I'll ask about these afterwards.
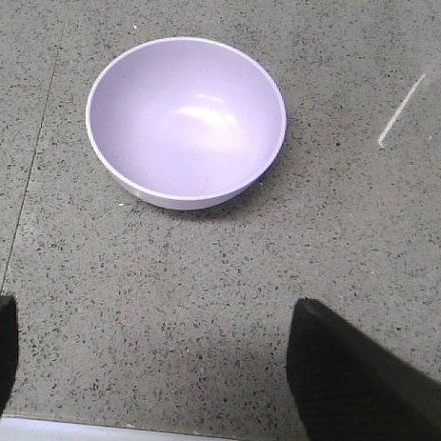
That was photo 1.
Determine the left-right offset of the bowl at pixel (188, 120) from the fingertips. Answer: Right by 26 mm
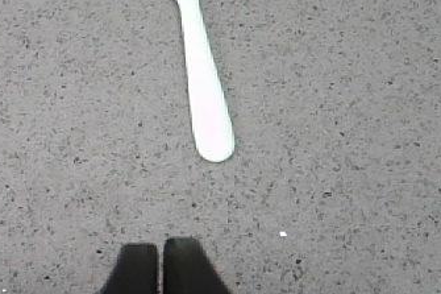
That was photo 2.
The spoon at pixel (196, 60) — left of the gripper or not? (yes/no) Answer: No
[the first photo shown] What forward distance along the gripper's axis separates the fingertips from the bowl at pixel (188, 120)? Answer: About 263 mm
